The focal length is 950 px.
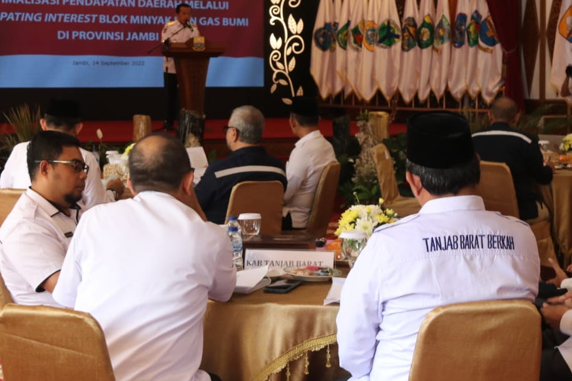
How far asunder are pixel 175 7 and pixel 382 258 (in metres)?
11.5

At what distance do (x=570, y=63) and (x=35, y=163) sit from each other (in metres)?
9.26

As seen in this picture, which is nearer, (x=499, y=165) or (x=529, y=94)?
(x=499, y=165)

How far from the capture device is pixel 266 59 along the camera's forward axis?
48.6 feet

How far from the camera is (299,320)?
9.94ft

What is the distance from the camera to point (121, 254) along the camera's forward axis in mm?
2625

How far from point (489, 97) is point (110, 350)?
10057 millimetres

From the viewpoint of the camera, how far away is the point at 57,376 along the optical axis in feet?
8.03

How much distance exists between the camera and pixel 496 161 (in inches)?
240

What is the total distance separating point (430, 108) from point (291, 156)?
714 cm

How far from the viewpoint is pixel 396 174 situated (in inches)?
351

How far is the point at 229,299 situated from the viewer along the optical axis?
9.89 feet

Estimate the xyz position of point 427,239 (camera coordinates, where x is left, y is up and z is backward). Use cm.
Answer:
(-36, -13, -246)

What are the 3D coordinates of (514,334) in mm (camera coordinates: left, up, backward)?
(-568, -357, -2382)

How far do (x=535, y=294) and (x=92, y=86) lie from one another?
11436 millimetres

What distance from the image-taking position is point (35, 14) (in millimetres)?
12922

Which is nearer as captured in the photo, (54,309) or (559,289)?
(54,309)

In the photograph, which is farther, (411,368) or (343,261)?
(343,261)

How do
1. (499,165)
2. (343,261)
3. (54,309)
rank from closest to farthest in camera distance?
(54,309) → (343,261) → (499,165)

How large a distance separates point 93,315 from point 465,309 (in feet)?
3.29

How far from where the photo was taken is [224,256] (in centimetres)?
279

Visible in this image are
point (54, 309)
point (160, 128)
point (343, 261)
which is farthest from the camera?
point (160, 128)

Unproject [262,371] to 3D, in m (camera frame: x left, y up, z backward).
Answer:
(0.07, -0.58, -3.07)
